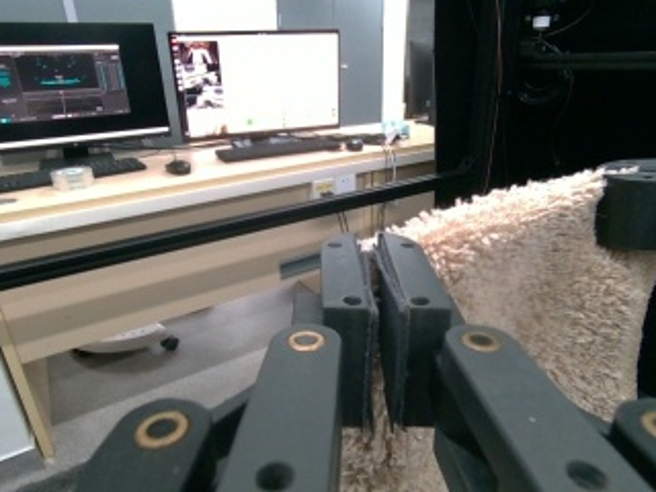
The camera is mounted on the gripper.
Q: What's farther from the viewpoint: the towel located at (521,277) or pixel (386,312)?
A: The towel located at (521,277) is the farther one.
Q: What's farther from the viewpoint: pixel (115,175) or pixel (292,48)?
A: Pixel (292,48) is the farther one.
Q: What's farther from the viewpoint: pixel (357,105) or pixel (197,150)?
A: Pixel (357,105) is the farther one.
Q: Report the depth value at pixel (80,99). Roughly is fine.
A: Depth: 1.3 metres.
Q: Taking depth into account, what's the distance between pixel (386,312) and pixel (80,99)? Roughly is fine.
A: They're about 1.5 metres apart.
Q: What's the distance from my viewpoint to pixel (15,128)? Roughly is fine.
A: 1.3 metres or so.
